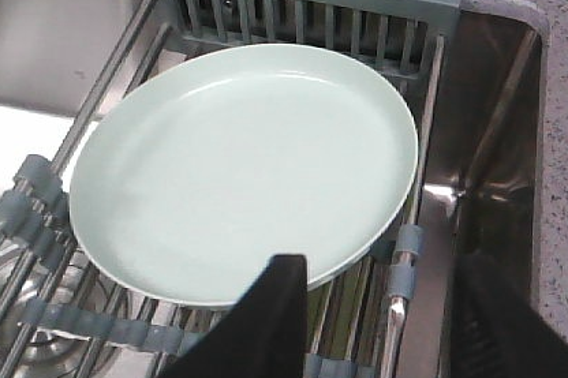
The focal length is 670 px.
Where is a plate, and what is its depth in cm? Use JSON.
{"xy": [258, 150], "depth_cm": 38.8}
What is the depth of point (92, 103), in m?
0.363
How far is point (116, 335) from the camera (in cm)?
34.2
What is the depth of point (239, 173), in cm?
37.8
